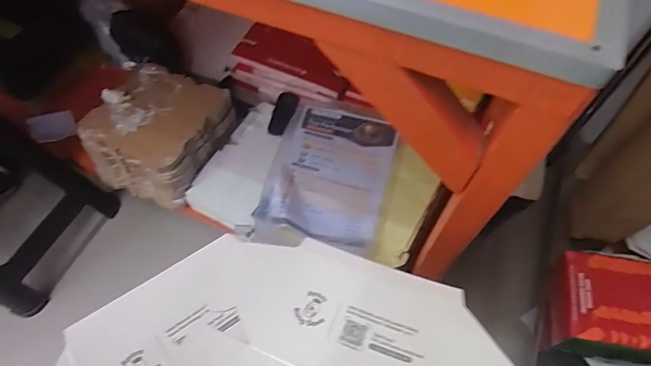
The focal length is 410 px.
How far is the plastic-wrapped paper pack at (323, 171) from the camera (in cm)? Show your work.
Edges: (329, 108), (294, 245)
Actual size ≈ 28.0 cm
Size in pixels = √((329 − 294)² + (245 − 108)²) = 141 px
Depth = focal length × actual size / size in pixels = 410 × 28.0 / 141 = 81.4 cm
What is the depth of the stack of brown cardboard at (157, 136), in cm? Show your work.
Edges: (189, 77), (114, 189)
Actual size ≈ 31.5 cm
Size in pixels = √((189 − 114)² + (189 − 77)²) = 135 px
Depth = focal length × actual size / size in pixels = 410 × 31.5 / 135 = 95.7 cm
